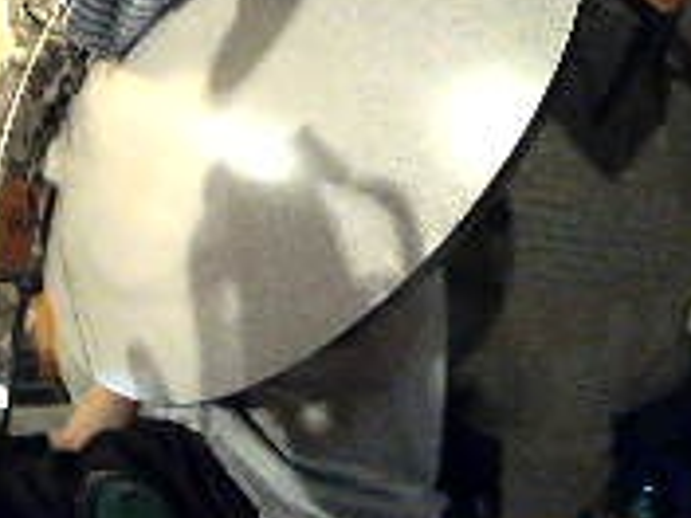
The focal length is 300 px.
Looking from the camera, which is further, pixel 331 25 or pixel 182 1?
pixel 182 1

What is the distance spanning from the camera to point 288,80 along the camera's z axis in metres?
0.08

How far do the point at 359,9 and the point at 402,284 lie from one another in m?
0.08

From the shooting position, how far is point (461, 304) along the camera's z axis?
1074mm

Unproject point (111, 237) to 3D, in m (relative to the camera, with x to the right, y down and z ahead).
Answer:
(-0.133, -0.004, 0.142)

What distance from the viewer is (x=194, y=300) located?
0.10 metres

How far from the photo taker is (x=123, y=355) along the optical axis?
12.7cm

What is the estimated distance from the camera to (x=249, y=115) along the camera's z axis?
0.294ft

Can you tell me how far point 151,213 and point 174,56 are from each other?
102 millimetres

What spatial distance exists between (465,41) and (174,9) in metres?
0.23

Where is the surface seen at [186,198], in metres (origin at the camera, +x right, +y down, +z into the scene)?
(-0.061, -0.021, 0.104)

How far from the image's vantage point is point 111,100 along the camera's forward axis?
0.19 m

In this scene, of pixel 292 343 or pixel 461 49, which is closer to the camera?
pixel 461 49

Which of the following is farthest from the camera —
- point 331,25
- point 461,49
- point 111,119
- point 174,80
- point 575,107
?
point 575,107

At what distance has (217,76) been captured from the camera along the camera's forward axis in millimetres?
104

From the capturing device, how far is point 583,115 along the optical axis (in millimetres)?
855

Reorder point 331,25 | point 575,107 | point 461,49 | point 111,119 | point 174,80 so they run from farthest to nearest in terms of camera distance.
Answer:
point 575,107, point 111,119, point 174,80, point 331,25, point 461,49

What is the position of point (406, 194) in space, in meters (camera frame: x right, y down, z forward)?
(0.013, -0.013, 0.061)

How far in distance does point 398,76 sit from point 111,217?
17.5 cm

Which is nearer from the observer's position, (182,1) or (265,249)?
(265,249)

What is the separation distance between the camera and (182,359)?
102 millimetres

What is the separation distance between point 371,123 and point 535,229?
1.13 meters

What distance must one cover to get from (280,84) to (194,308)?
0.08 m
